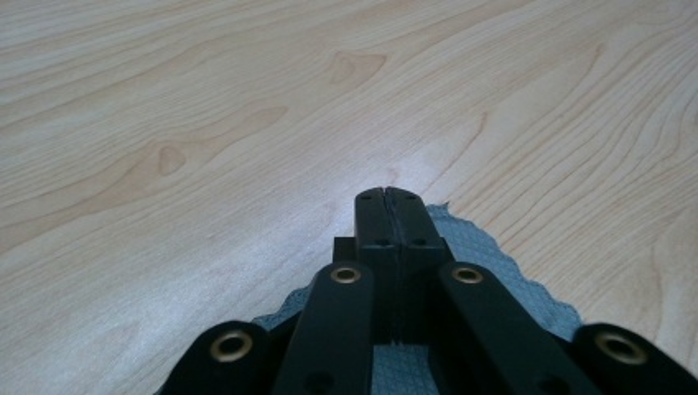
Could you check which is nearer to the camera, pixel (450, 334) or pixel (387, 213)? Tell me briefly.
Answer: For pixel (450, 334) versus pixel (387, 213), closer to the camera is pixel (450, 334).
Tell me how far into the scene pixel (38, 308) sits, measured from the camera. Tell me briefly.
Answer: From where the picture was taken, pixel (38, 308) is about 12.1 centimeters away.
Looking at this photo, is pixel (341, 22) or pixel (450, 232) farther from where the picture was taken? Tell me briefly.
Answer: Of pixel (341, 22) and pixel (450, 232), the more remote from the camera is pixel (341, 22).
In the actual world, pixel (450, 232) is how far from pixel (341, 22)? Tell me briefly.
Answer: The distance of pixel (450, 232) from pixel (341, 22) is about 14.7 centimeters.
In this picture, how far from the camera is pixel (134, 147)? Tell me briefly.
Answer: Pixel (134, 147) appears at a camera distance of 15.6 centimeters.
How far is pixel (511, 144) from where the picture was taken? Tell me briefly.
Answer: Pixel (511, 144) is at a depth of 17.9 centimeters.
